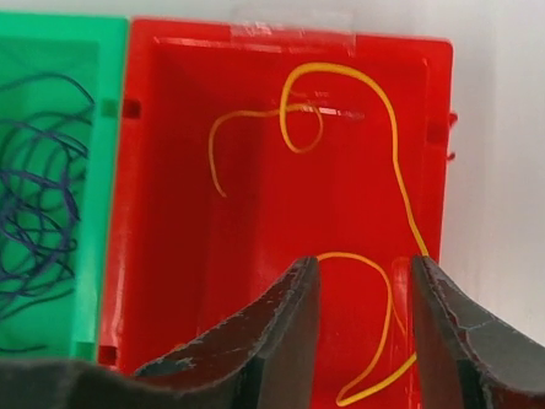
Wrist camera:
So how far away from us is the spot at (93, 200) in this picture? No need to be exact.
207 millimeters
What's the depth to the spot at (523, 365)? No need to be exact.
69 millimeters
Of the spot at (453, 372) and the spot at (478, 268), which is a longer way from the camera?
the spot at (478, 268)
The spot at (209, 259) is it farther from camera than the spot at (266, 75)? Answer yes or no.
yes
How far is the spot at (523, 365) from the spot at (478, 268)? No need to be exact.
194 millimeters
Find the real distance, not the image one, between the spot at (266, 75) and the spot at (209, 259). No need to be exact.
101 millimeters
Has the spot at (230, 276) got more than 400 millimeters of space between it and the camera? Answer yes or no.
no
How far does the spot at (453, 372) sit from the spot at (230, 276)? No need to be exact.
204 millimeters
